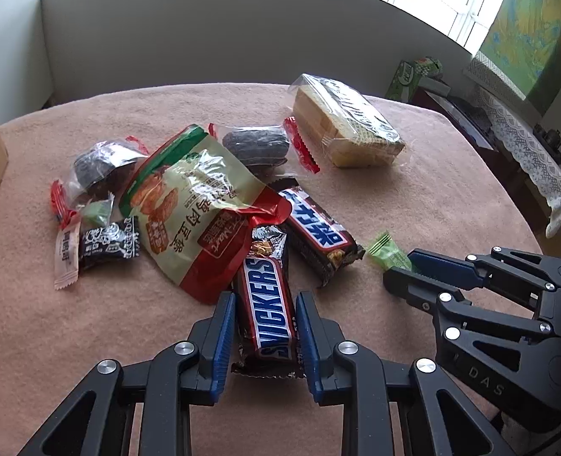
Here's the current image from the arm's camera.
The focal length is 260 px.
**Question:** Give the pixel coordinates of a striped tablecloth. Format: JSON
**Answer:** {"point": null}

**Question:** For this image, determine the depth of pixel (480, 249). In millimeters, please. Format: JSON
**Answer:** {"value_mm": 202}

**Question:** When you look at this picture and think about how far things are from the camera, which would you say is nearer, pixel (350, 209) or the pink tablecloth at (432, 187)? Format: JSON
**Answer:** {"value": "pixel (350, 209)"}

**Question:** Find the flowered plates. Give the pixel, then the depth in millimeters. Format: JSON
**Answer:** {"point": null, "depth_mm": null}

